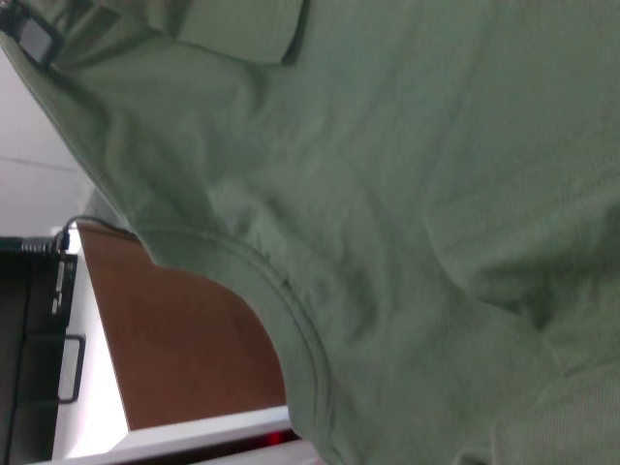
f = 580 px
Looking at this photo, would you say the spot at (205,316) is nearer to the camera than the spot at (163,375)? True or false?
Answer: False
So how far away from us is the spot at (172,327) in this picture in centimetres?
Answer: Depth: 40.5 centimeters.
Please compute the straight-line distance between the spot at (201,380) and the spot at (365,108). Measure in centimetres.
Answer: Looks like 21.0 centimeters.
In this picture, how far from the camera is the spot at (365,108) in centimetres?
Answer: I'd say 26.8 centimeters.
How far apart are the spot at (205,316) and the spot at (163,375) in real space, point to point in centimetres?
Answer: Around 6.7 centimeters, point to point.
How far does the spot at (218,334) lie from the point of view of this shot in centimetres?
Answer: Maybe 41.7 centimeters.
